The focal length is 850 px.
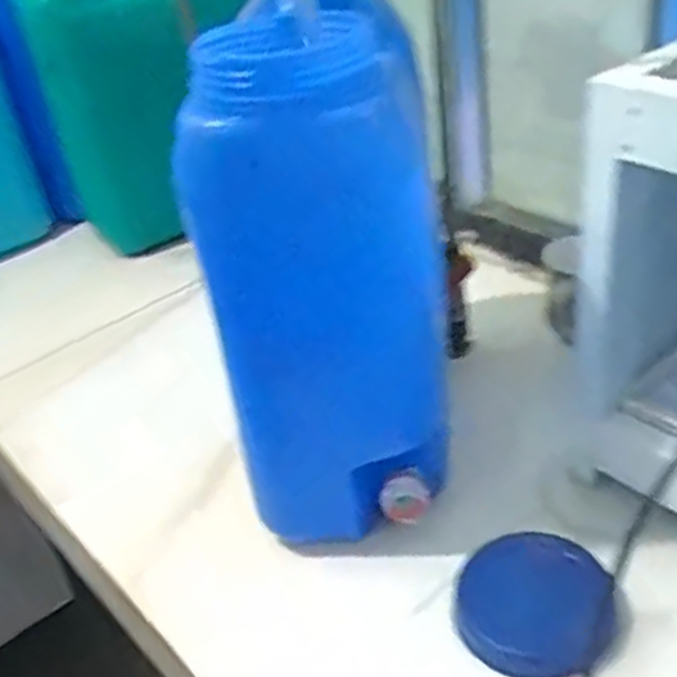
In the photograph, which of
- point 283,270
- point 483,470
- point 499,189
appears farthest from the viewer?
point 499,189

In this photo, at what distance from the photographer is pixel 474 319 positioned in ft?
3.122

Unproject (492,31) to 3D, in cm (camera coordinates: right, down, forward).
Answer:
(16.6, -33.0, 91.3)

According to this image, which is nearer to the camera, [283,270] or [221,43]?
[221,43]

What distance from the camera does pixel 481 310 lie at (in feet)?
3.192

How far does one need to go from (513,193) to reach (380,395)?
441 millimetres

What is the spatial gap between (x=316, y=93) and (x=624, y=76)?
0.666 ft

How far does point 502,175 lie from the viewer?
1001mm

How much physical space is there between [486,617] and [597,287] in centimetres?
26.4

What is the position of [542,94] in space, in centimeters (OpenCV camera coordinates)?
(22.4, -26.8, 92.7)

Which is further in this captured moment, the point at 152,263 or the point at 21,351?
the point at 152,263

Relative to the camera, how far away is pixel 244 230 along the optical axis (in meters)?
0.575

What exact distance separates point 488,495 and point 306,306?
0.866ft

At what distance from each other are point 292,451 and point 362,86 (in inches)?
11.12

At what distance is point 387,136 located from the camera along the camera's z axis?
556 mm

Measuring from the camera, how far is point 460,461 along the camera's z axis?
2.667 feet

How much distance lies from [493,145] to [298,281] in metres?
0.471

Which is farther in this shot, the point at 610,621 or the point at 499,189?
the point at 499,189

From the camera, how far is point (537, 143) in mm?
959

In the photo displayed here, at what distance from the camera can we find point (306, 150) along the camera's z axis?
0.547 m

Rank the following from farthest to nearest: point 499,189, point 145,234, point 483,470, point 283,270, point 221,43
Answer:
point 145,234
point 499,189
point 483,470
point 283,270
point 221,43

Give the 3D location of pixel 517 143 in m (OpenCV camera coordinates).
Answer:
(0.205, -0.224, 0.972)

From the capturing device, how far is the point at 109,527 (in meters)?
0.827
